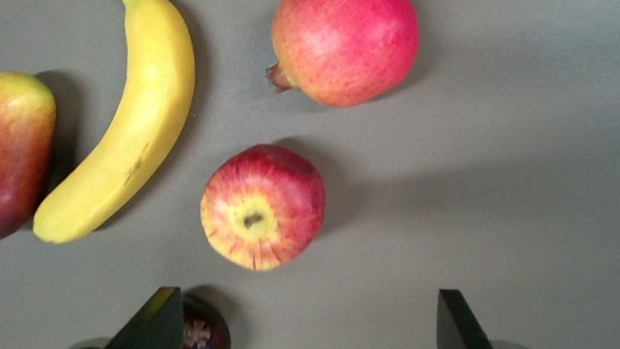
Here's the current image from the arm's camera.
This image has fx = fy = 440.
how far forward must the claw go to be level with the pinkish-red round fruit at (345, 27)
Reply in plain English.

Approximately 5.1 cm.

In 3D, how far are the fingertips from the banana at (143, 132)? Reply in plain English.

Something like 16.1 cm.

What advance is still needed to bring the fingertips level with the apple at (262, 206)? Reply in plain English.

Estimated 7.2 cm.

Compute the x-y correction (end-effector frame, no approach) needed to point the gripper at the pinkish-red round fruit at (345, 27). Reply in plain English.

Just 1.4 cm to the right and 11.6 cm up.

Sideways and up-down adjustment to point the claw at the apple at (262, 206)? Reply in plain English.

Needs 3.0 cm to the left and 2.5 cm up to point at the apple at (262, 206).

